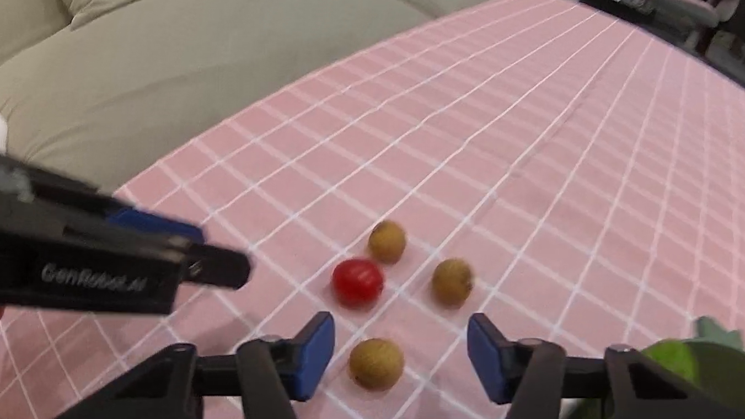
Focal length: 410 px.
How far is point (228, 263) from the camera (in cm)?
15.1
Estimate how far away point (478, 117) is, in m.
0.385
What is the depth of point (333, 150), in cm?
33.1
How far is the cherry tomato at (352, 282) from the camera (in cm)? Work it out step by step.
Physical size ~ 3.0 cm
Edges: (332, 285), (384, 278)
Size in the image = sqrt((384 - 332)**2 + (285 - 278)**2) = 52 px
Depth = focal length * physical size / size in the image = 410 * 3.0 / 52 = 23.7 cm
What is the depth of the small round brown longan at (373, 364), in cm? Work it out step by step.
Physical size ~ 2.8 cm
Edges: (348, 364), (403, 364)
Size in the image = 403 - 348 = 55 px
Depth = focal length * physical size / size in the image = 410 * 2.8 / 55 = 20.9 cm
